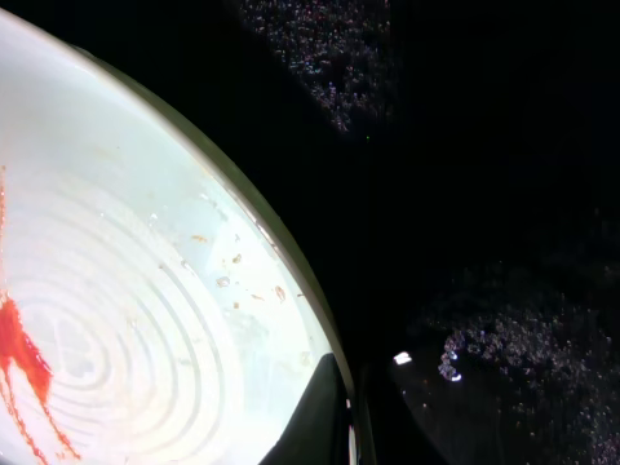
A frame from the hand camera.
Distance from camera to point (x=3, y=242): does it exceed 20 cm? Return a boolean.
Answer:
false
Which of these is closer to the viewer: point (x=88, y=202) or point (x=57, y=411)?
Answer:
Point (x=88, y=202) is the nearer one.
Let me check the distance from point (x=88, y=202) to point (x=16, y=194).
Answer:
approx 2.1 cm
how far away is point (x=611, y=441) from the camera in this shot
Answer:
It's about 9.0 cm away.
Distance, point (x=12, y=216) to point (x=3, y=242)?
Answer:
Around 0.9 cm.
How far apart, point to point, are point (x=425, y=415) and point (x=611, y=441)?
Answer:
The distance is about 4.2 cm.
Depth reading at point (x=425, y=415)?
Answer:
Roughly 10.2 cm from the viewpoint.
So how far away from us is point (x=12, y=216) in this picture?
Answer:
Close to 10.9 cm.
